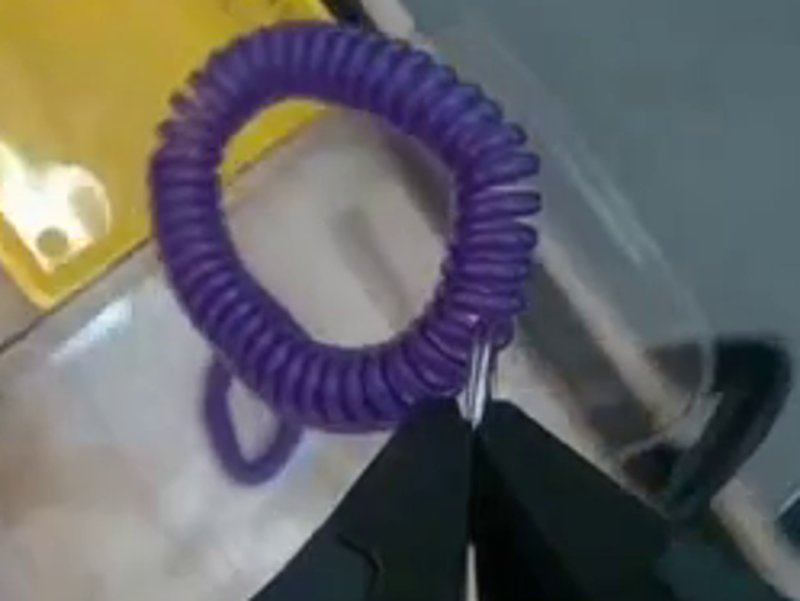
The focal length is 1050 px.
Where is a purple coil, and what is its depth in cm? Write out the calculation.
Position in the image: (338, 390)
Edge pixels: (193, 81), (478, 345)
Apparent size = sqrt((478 - 193)^2 + (345 - 81)^2) = 388 px
True size: about 4.7 cm
Depth = focal length * true size / apparent size = 1050 * 4.7 / 388 = 12.7 cm
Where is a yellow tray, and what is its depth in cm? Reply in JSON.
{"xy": [24, 62], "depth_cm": 40.5}
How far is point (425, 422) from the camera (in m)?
0.10
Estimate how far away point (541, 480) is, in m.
0.08
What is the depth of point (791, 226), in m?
1.65
